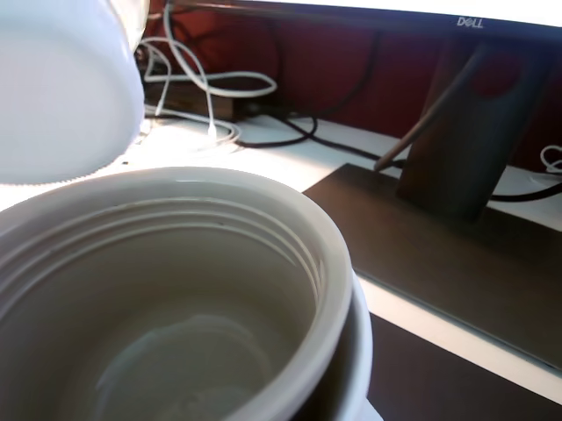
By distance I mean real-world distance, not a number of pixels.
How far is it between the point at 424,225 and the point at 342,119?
31.6cm

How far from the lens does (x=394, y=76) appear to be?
1.460 feet

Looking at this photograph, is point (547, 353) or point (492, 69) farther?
point (492, 69)

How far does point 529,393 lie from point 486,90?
205mm

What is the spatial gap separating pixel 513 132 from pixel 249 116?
1.229 ft

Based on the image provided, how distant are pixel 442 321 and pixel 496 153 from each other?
0.15 meters

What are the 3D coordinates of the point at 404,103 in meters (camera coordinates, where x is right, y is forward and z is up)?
(0.187, 0.454, 0.181)

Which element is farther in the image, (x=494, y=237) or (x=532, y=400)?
(x=494, y=237)

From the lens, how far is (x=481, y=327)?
0.17 metres

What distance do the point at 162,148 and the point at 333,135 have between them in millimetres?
255

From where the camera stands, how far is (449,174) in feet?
0.85

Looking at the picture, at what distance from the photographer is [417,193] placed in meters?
0.28

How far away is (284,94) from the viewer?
55.2cm

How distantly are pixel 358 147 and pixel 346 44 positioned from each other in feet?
0.57

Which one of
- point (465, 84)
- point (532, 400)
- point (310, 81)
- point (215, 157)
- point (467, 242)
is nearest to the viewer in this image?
point (532, 400)

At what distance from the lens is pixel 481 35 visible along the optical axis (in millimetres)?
154

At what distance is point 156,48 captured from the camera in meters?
0.54

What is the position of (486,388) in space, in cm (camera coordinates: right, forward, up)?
(10.1, 14.4, -8.4)

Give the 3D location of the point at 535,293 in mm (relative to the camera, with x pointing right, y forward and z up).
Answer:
(173, 198, -50)

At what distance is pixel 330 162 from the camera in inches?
14.67

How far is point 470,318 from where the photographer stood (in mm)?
178

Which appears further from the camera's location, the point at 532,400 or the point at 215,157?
the point at 215,157

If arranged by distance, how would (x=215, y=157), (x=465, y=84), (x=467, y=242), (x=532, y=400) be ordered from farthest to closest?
(x=215, y=157) > (x=467, y=242) > (x=465, y=84) > (x=532, y=400)
